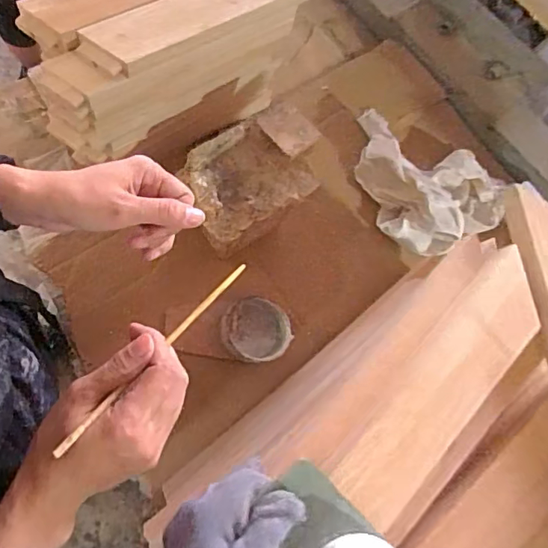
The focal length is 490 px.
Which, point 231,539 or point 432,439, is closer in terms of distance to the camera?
point 231,539

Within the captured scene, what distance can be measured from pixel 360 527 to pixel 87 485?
0.191m

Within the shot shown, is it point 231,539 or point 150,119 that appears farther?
point 150,119

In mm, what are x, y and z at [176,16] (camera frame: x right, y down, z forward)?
(-101, -274, 471)

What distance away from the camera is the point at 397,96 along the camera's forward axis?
31.33 inches

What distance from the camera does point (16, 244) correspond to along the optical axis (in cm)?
65.3

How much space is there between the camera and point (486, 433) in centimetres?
50.0

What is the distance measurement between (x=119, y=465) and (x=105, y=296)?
384mm

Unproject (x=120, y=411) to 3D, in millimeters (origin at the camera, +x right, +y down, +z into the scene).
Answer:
(-101, 85, 322)

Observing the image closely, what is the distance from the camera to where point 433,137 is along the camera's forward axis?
80.9 centimetres

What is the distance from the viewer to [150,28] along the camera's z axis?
463 mm

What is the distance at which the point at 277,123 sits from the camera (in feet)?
1.887

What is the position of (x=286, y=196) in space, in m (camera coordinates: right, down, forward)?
(0.010, -0.098, 0.601)

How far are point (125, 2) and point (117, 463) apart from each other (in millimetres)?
433

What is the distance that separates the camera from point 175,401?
1.163ft

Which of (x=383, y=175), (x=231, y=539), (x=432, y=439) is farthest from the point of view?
(x=383, y=175)

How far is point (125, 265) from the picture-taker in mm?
687

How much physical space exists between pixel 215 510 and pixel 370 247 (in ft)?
1.598

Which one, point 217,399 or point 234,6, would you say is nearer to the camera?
point 234,6

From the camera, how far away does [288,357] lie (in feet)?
2.331

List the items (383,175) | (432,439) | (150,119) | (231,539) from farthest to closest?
(383,175), (150,119), (432,439), (231,539)

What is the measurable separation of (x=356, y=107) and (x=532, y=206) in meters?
0.358

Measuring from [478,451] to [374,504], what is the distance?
114 mm
